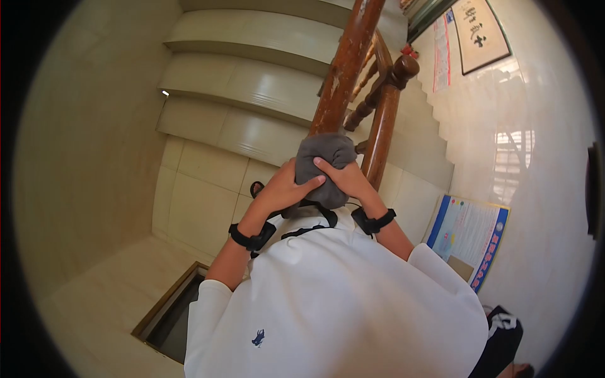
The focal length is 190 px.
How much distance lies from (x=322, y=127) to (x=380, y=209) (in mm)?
262

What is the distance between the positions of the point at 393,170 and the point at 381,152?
0.987 metres

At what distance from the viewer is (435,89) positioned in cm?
178.9

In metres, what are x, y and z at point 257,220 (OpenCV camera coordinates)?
(-0.094, 0.058, 0.365)

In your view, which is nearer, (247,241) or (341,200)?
(247,241)

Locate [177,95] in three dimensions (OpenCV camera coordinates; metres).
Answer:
(-0.944, -0.700, 1.063)

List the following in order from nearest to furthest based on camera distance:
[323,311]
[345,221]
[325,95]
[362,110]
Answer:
[323,311] → [325,95] → [345,221] → [362,110]

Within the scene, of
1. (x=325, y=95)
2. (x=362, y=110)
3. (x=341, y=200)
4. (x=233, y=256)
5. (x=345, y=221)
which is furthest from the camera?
(x=362, y=110)

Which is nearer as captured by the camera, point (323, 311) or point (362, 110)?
point (323, 311)

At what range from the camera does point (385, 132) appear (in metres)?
0.622

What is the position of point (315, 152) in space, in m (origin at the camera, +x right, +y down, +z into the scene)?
(0.020, -0.078, 0.380)

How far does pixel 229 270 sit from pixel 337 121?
0.441 metres

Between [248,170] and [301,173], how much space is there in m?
1.052

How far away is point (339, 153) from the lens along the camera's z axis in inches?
14.89

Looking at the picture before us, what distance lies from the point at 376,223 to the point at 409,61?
564 mm

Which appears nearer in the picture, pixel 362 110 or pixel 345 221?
pixel 345 221

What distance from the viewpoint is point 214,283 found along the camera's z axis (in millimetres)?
331

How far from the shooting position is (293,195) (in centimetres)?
37.3

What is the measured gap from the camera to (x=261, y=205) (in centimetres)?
36.3

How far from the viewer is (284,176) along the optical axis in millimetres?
385

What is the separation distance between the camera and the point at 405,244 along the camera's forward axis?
374 mm

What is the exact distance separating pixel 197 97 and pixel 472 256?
2257 mm

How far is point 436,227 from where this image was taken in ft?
4.649
